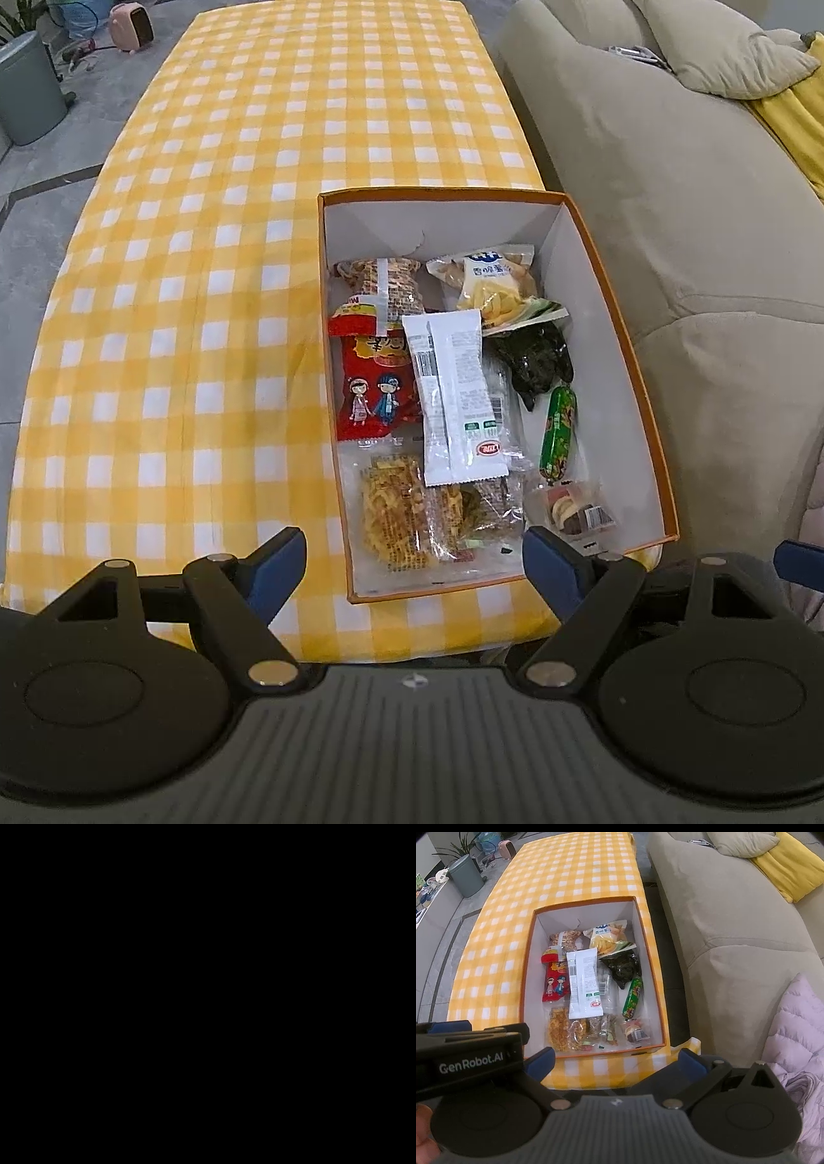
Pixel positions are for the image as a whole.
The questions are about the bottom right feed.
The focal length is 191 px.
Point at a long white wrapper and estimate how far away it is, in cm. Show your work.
Pixel: (584, 983)
Opposite edges: (569, 984), (598, 982)
Size in the image = √((598 - 569)² + (984 - 982)²) = 29 px
Real size ≈ 5.5 cm
Depth = focal length × real size / size in the image = 191 × 5.5 / 29 = 36.2 cm
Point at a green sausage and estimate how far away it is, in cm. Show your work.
Pixel: (633, 998)
Opposite edges: (626, 1021), (639, 976)
Size in the image = √((639 - 626)² + (1021 - 976)²) = 47 px
Real size ≈ 9.7 cm
Depth = focal length × real size / size in the image = 191 × 9.7 / 47 = 39.4 cm
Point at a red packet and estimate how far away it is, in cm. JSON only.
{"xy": [555, 983], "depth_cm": 37.8}
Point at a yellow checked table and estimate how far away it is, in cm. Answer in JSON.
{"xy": [574, 873], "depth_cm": 55.3}
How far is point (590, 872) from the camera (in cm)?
55.1
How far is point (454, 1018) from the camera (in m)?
0.381
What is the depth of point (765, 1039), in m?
0.356
